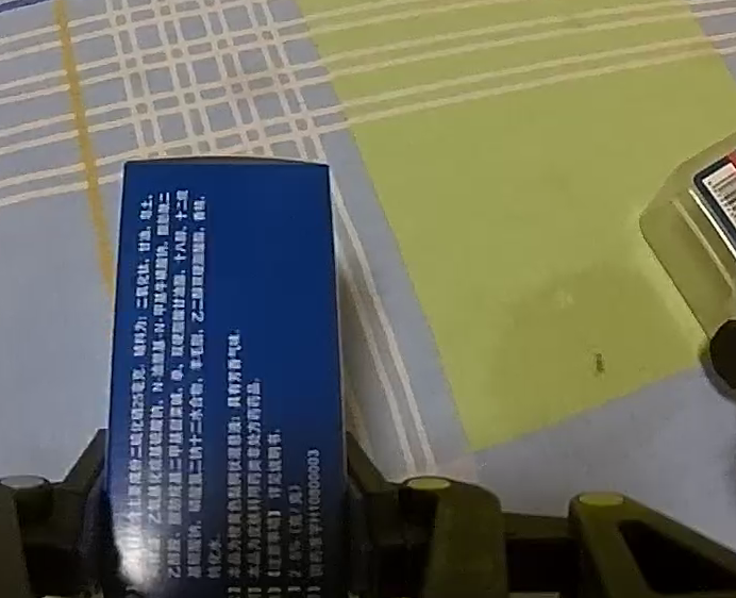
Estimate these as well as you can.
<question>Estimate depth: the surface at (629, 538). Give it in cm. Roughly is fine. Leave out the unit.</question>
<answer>9</answer>
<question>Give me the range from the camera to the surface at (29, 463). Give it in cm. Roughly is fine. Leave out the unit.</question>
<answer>18</answer>
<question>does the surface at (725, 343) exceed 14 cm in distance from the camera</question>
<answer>yes</answer>
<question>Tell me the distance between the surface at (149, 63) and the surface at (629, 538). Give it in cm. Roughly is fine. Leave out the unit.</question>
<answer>19</answer>
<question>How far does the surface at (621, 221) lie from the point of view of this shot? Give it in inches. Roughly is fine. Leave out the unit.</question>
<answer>9</answer>
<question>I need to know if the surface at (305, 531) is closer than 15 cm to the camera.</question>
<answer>yes</answer>
